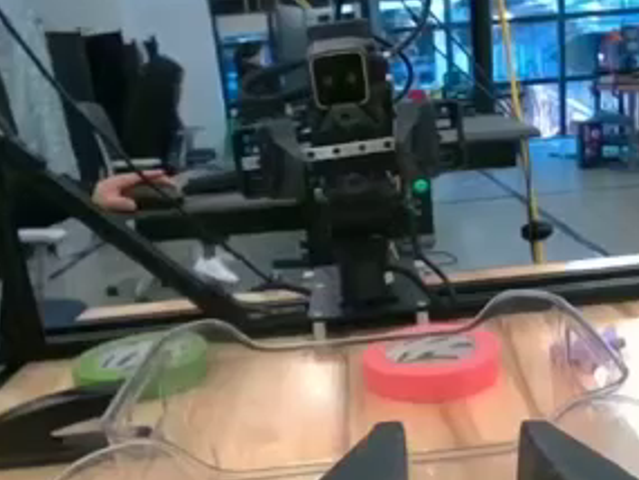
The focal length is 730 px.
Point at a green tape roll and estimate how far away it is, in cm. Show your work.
Position in the image: (106, 364)
Edge pixels: (75, 365), (205, 365)
Span in pixels = 205 − 75 = 130 px
Physical span ≈ 11.4 cm
Depth = focal length × physical span / span in pixels = 730 × 11.4 / 130 = 64.0 cm
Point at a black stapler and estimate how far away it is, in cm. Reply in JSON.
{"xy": [23, 438], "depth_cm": 53.8}
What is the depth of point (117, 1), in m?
4.180
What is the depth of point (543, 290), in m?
0.815
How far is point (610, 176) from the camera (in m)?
5.280
